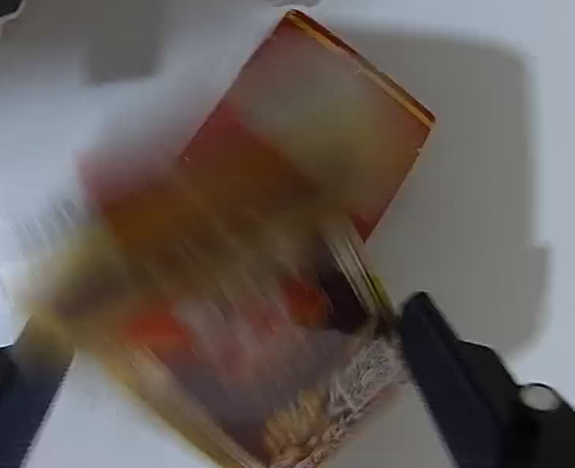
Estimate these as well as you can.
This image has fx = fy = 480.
In this picture, how far from the camera is the point at [57, 237], in mm? about 140 millimetres
distance from camera to the yellow patterned box at [240, 323], in mm? about 112 millimetres
camera to the red box at [318, 95] distance pls
Answer in mm. about 131 millimetres
I need the actual distance from the red box at [318, 95] to the yellow patterned box at [240, 323], not the on-screen one. Answer in mm. about 65 millimetres
Is it the case that the point at [361, 407] is closer to the camera than the point at [570, 134]? Reply YES or NO. YES
